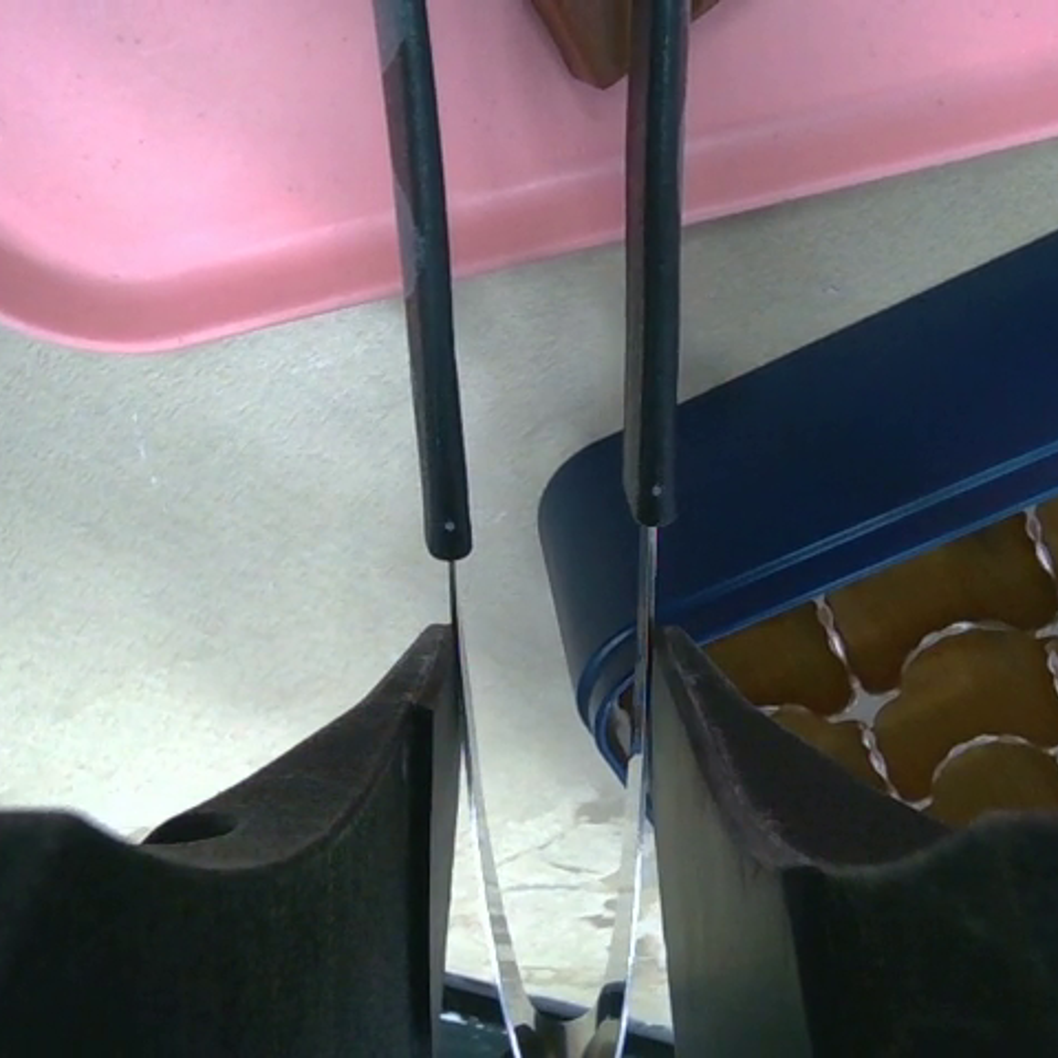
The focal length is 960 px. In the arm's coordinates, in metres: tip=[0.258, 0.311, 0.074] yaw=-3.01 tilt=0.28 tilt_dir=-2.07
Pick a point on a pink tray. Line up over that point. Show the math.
Pink tray: at (111, 155)
Spot straight below the gripper: (508, 429)
Gap right in the picture ≈ -0.061 m
Gap up in the picture ≈ 0.059 m
Picture right, in the arm's axes = (cos(yaw), sin(yaw)) = (cos(-3.01), sin(-3.01)) = (-0.991, -0.131)
Picture up, in the arm's axes = (-sin(yaw), cos(yaw)) = (0.131, -0.991)
Move = gap right * picture right + gap up * picture up = -0.061 * (-0.991, -0.131) + 0.059 * (0.131, -0.991) = (0.068, -0.050) m
Goal = tip + move = (0.258, 0.311) + (0.068, -0.050) = (0.326, 0.261) m
Distance to move = sqrt(0.068^2 + (-0.050)^2) = 0.084 m
Lined up before moving (within 0.02 m)? 0.084 >= 0.02, so no
